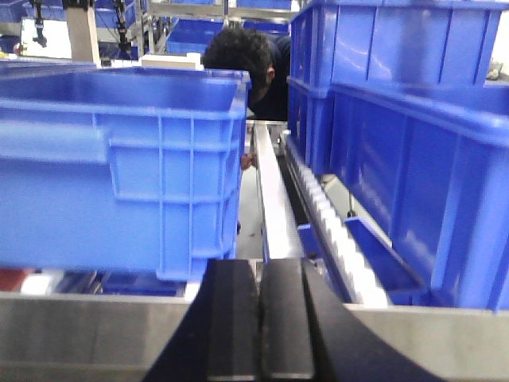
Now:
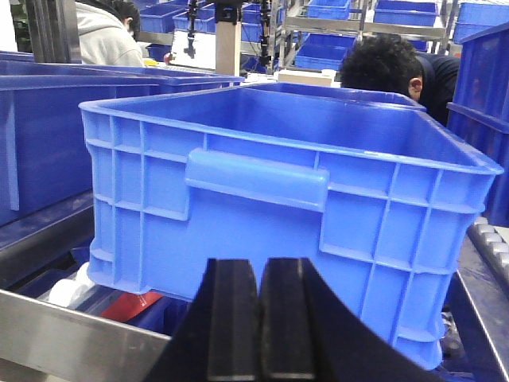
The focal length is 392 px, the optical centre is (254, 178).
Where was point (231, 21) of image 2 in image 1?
[81, 7]
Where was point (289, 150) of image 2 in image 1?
[69, 114]
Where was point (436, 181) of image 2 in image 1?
[191, 128]
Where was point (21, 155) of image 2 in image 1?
out of view
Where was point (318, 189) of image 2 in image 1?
[97, 144]
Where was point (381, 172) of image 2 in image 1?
[153, 126]
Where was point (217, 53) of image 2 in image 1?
[71, 41]
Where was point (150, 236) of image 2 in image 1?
out of view
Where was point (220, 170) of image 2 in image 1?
[6, 137]
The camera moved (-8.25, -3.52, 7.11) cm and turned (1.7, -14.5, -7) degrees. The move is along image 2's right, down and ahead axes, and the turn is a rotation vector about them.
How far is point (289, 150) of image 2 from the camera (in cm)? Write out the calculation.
Same point in image 1: (69, 114)
Lens distortion: small
Corrected for the turn = (69, 114) rotated by (-1.7, 14.5, 7) degrees = (187, 116)
Disparity in x = 187 − 289 = -102 px
Pixels from centre = 187 − 254 = -67 px
Depth = (focal length × move right − pixels from centre × move ahead) / disparity = (392 × (-8.25) − (-67) × 7.11) / (-102) = (-3234 − (-476.37)) / (-102) = -2757.63 / (-102) = 27.0 cm
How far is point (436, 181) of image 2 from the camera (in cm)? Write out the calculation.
Same point in image 1: (191, 128)
Lens distortion: small
Corrected for the turn = (191, 128) rotated by (-1.7, 14.5, 7) degrees = (296, 139)
Disparity in x = 296 − 436 = -140 px
Pixels from centre = 296 − 254 = 42 px
Depth = (focal length × move right − pixels from centre × move ahead) / disparity = (392 × (-8.25) − 42 × 7.11) / (-140) = (-3234 − 298.62) / (-140) = -3532.62 / (-140) = 25.2 cm
